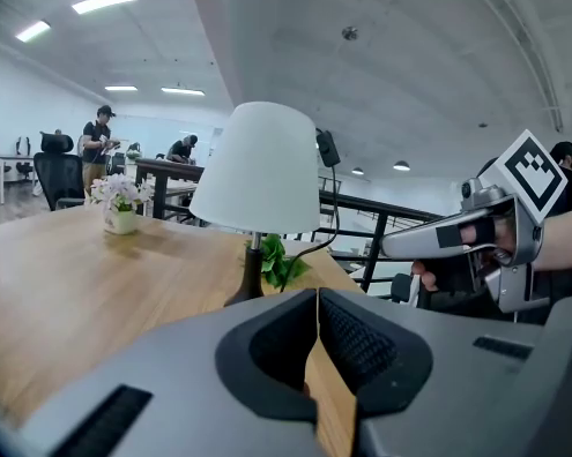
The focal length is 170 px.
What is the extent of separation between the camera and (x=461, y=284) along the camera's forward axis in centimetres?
13.7

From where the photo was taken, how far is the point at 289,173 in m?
0.225

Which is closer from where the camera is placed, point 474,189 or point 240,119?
point 474,189

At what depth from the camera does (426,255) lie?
0.128m

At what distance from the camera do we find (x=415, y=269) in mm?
159

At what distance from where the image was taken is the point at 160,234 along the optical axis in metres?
0.639

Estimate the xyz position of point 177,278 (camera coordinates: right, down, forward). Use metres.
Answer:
(-0.277, 0.131, 0.423)

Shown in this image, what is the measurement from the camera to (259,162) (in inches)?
8.48

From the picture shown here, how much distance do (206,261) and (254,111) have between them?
18.34 inches

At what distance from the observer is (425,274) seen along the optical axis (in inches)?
6.05

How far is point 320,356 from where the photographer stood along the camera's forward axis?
0.272 meters

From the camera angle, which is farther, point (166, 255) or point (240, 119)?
point (166, 255)

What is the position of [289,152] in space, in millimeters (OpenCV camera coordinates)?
(3, -103, 224)

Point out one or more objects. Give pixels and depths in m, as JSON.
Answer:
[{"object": "lamp", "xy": [257, 171], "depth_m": 0.215}]

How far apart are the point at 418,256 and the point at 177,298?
1.447 ft

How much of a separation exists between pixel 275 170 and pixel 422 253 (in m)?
0.192

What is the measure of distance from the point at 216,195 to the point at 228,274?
334 mm

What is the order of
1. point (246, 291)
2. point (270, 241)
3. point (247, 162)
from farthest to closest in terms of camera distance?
point (270, 241) → point (246, 291) → point (247, 162)
